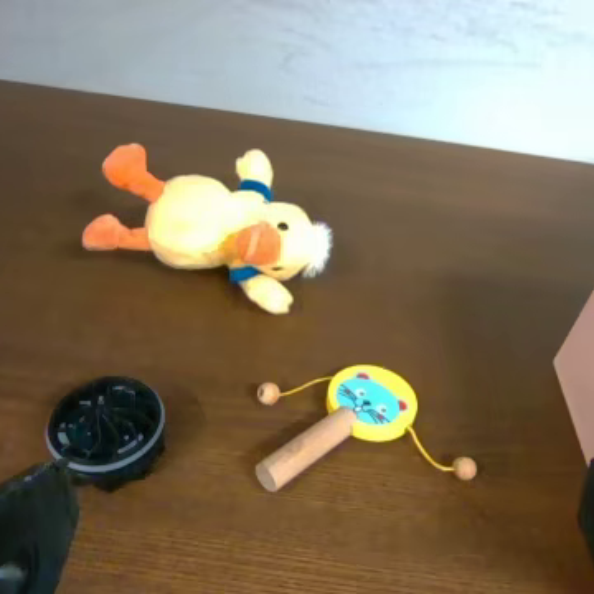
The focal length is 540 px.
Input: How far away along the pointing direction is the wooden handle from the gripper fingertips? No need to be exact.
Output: 122 mm
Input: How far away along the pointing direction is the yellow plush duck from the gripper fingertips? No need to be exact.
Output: 251 mm
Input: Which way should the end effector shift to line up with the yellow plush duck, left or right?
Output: Left
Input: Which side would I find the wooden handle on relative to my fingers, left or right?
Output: Left
